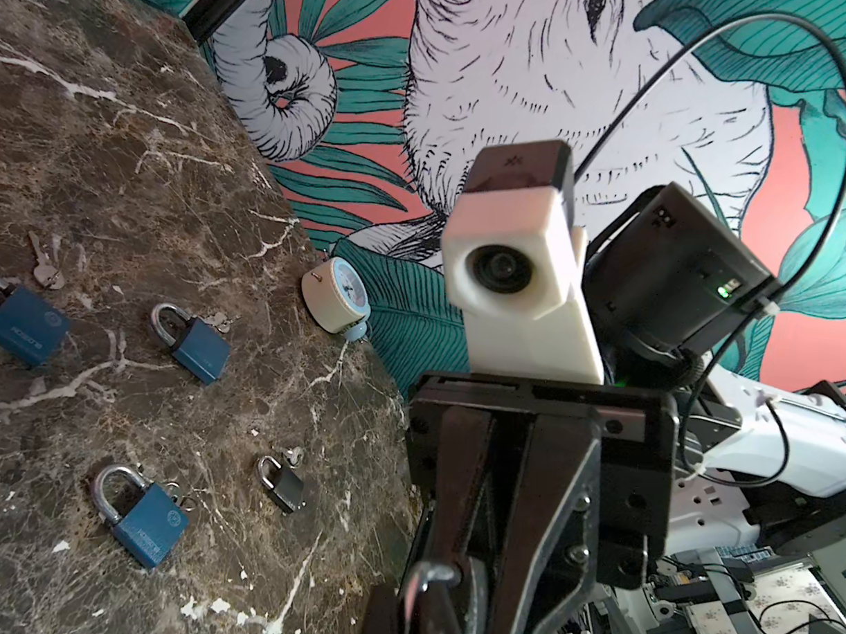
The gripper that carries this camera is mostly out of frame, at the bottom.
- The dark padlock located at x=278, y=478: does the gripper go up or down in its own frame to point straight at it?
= down
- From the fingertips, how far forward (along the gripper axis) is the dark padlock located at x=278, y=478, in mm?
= 261
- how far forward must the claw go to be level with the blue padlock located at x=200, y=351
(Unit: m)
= 0.289
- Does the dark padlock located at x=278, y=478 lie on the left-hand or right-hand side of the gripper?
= left
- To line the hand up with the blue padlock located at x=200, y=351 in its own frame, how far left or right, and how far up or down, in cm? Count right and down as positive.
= [-16.9, 9.6]
